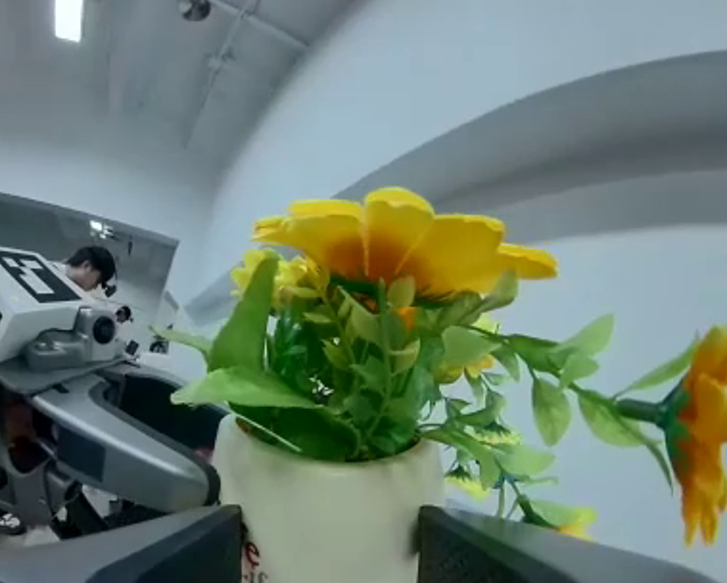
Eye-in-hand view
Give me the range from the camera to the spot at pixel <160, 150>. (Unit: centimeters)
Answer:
275 cm.
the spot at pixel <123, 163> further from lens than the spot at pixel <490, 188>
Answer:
Yes.
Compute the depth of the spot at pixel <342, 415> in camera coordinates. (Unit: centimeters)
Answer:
9 cm.
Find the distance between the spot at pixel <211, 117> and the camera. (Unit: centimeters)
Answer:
257 cm.
